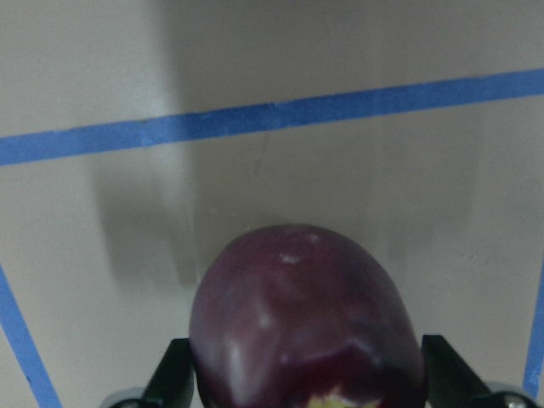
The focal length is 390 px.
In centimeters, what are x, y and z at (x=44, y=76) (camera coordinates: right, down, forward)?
(-7.6, -4.3, 13.1)

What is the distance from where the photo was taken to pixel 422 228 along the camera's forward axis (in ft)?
0.558

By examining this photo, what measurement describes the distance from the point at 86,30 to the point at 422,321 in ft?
0.604

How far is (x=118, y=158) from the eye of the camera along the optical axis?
0.144 meters

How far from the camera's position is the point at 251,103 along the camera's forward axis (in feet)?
0.466

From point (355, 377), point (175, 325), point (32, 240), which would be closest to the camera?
point (355, 377)

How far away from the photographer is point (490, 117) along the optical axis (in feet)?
0.507

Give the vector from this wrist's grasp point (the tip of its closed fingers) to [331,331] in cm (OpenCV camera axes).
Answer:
(0.6, -1.6, -3.0)

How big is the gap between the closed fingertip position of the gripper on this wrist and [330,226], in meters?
0.050

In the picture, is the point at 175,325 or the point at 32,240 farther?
the point at 175,325

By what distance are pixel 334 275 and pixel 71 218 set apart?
101mm

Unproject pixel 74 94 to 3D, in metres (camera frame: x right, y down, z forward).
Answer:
(-0.068, -0.038, 0.134)

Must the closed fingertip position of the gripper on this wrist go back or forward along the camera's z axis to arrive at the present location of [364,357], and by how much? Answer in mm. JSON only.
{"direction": "back", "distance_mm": 31}

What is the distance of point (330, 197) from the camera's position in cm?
15.9

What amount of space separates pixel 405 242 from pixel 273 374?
0.083 meters

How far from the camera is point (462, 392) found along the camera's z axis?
113 millimetres

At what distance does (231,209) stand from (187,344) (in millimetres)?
53

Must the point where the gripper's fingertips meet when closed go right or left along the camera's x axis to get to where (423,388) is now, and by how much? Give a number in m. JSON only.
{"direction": "right", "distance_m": 0.041}

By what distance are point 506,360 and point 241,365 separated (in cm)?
15.6

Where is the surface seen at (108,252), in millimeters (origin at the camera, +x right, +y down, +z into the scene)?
(-66, 19, 157)

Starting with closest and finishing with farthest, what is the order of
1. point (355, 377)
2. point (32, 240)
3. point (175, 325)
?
point (355, 377), point (32, 240), point (175, 325)

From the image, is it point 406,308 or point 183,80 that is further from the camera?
point 406,308

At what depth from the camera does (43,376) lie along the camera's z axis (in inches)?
6.91

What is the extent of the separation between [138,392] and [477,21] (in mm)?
210

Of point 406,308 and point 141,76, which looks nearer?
point 141,76

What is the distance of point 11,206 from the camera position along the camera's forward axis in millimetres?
146

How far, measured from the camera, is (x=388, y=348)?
0.138m
